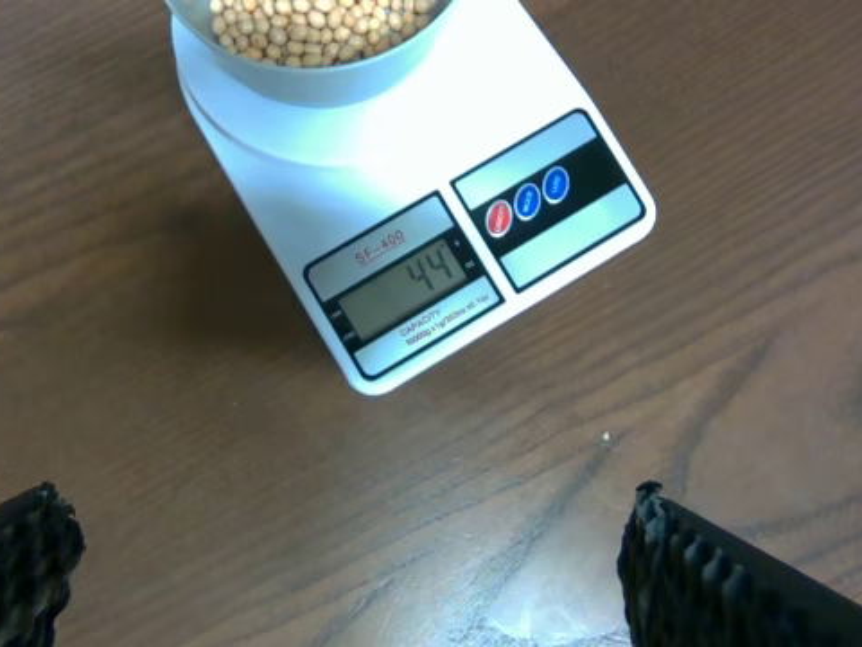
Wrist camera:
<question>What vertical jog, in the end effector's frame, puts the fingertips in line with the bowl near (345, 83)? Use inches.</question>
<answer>2.3 up</answer>
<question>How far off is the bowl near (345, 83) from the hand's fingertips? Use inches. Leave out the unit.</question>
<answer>6.4</answer>
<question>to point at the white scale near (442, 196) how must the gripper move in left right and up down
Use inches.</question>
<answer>1.5 to the right and 0.5 up</answer>
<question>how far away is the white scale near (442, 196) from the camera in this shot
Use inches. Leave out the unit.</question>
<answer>9.7</answer>
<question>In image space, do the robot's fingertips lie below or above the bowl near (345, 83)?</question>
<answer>below</answer>
